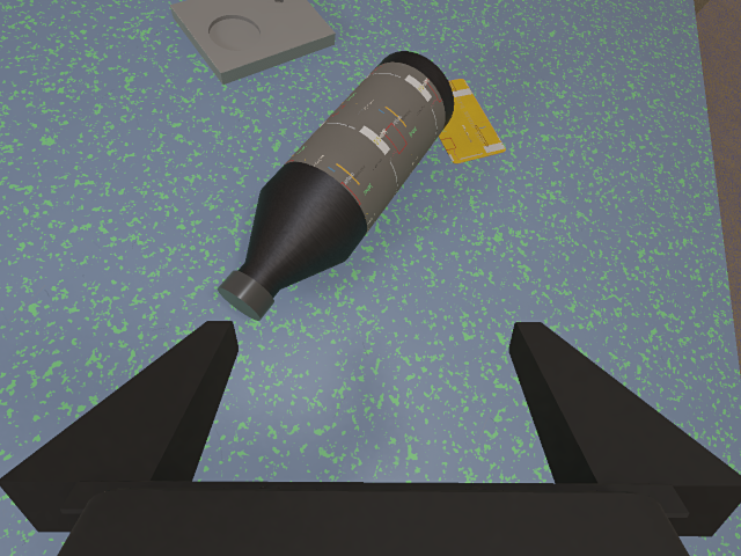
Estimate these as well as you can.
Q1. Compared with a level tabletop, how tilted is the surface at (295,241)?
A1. Roughly 34°

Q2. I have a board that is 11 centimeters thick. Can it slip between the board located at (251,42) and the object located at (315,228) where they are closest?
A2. No

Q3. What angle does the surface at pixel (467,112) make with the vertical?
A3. Roughly 90°

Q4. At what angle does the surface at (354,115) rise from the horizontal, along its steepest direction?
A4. Roughly 20°

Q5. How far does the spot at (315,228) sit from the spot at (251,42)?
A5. Roughly 22 centimeters

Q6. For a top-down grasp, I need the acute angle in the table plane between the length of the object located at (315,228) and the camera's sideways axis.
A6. Roughly 58°

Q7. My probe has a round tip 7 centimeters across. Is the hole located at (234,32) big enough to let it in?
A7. No

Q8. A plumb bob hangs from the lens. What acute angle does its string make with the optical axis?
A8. Roughly 25°

